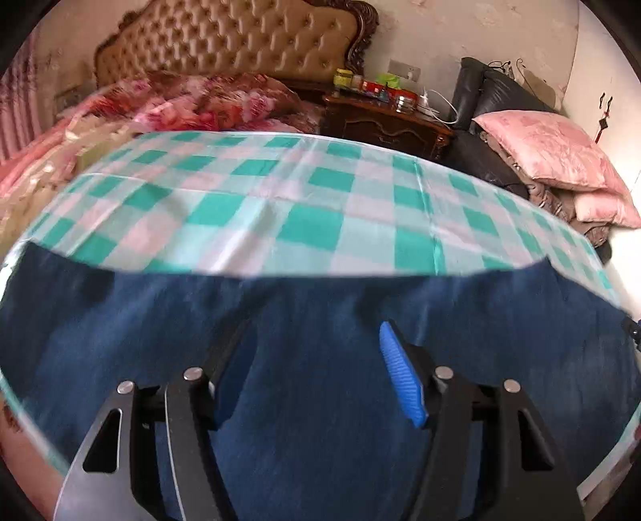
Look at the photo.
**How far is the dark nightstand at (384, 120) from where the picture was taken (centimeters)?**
It's 85.4 centimeters away.

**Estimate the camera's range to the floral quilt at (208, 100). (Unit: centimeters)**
Roughly 62.1 centimeters from the viewpoint.

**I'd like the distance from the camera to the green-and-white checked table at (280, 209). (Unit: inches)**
It's about 10.1 inches away.

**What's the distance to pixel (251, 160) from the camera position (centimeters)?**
Its depth is about 34.2 centimeters.

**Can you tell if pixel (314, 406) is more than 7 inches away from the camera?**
No

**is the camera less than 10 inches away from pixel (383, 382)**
Yes

